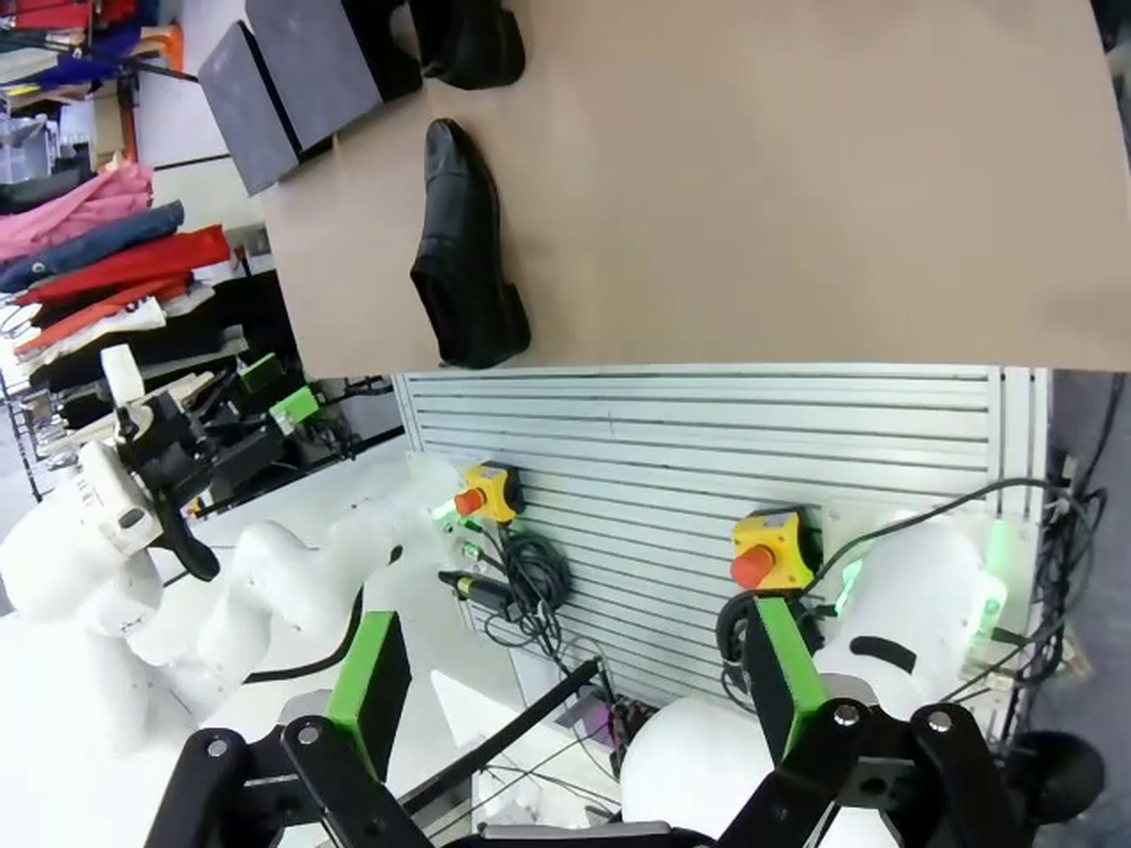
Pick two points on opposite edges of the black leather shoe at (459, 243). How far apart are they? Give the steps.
Actual size: about 8.8 cm
Endpoints: (417, 254), (498, 235)
Apparent size = sqrt((498 - 417)^2 + (254 - 235)^2) = 83 px
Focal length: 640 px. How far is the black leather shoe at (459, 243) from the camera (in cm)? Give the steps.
Distance from the camera = focal length * actual size / apparent size = 640 * 8.8 / 83 = 67.9 cm
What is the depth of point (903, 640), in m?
0.460
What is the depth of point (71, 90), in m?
3.223
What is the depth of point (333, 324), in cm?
99.1
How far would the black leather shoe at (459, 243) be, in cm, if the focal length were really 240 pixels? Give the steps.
Distance from the camera = focal length * actual size / apparent size = 240 * 8.8 / 83 = 25.4 cm
